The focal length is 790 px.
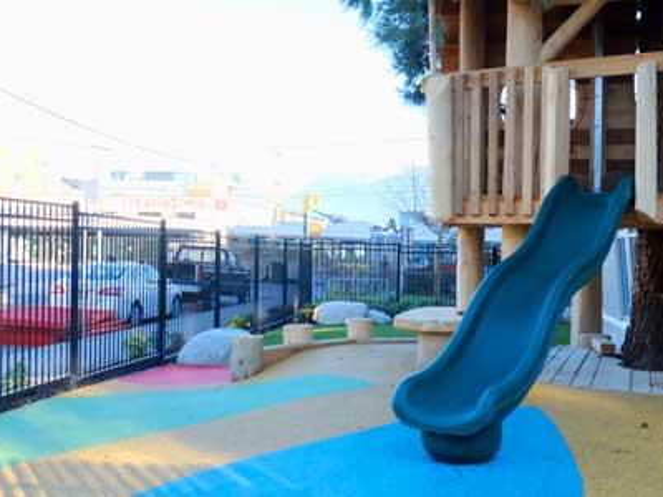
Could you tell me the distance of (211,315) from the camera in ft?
45.0

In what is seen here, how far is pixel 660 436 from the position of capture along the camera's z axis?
17.9 feet

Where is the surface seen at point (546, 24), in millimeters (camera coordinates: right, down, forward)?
(2788, -2918, 10157)

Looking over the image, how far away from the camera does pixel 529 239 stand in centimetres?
692

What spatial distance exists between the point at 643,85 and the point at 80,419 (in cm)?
574

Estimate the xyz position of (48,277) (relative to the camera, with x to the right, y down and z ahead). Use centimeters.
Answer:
(-292, 30, 843)

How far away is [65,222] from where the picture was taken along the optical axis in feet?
28.4

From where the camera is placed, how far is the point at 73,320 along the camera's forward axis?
886 centimetres

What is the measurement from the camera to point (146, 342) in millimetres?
11032

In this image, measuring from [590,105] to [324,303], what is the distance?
877 cm

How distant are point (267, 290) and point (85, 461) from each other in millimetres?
11841

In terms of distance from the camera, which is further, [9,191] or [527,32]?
[9,191]

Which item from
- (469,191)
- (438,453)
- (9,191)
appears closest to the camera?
(438,453)

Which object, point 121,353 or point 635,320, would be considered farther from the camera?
point 121,353

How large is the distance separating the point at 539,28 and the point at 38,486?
245 inches

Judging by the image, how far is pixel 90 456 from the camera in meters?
5.90

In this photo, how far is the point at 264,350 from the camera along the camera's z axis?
33.5 ft

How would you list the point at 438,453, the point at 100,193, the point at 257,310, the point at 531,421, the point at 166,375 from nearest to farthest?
the point at 438,453 → the point at 531,421 → the point at 166,375 → the point at 257,310 → the point at 100,193

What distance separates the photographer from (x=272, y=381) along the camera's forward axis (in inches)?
354

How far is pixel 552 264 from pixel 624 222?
3.57 ft

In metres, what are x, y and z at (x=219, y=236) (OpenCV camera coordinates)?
(-1.78, -0.20, 12.80)

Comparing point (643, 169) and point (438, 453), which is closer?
point (438, 453)

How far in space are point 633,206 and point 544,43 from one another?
2114 millimetres
